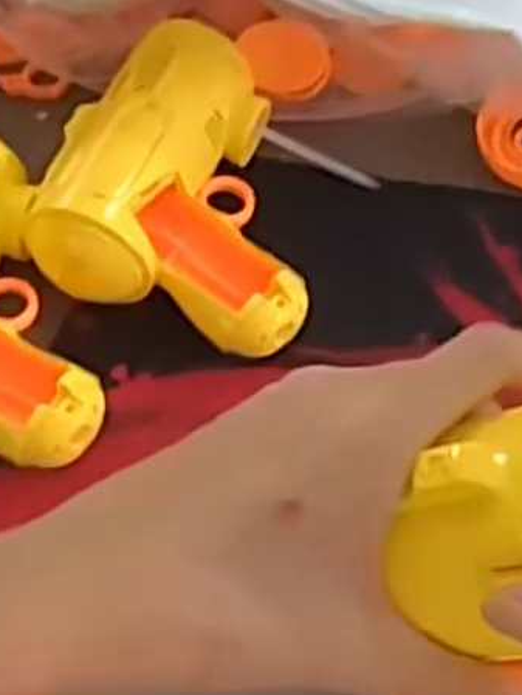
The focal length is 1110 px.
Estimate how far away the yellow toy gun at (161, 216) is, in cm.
47.3
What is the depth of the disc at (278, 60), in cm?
52.2
